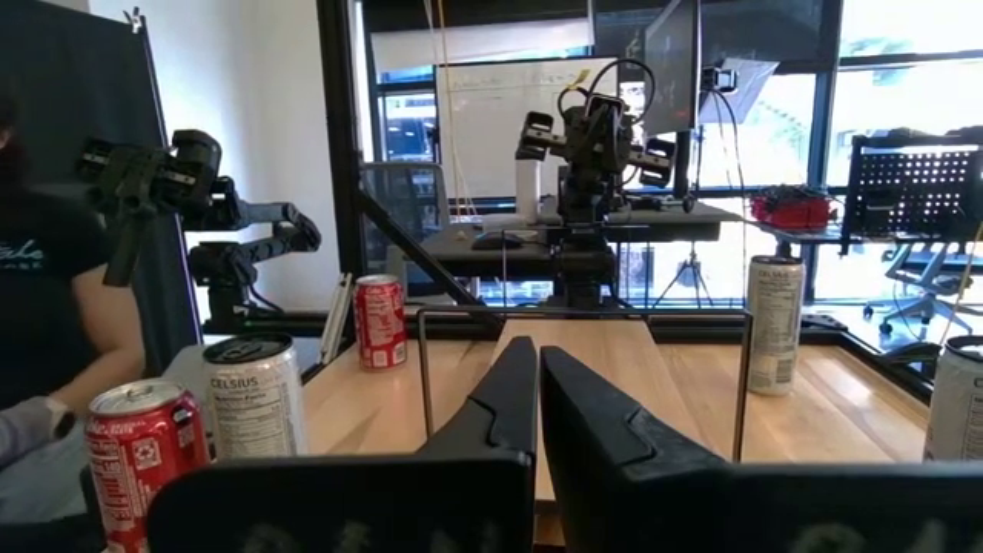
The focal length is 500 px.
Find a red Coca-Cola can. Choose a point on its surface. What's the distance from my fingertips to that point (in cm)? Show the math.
Where the fingertips would meet: at (548, 364), depth ≈ 10.9 cm
Red Coca-Cola can: at (380, 327), depth ≈ 66.0 cm
Ahead = object depth - fingertip depth = 66.0 - 10.9 = 55.1 cm
Right of the fingertips ≈ -16.8 cm
Down from the fingertips ≈ 4.6 cm
Total distance = √(ahead² + right² + down²) = √(55.1² + (-16.8)² + 4.6²) = 57.8 cm
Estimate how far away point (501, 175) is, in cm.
270.9
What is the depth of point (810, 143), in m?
3.199
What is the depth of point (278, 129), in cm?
269.1
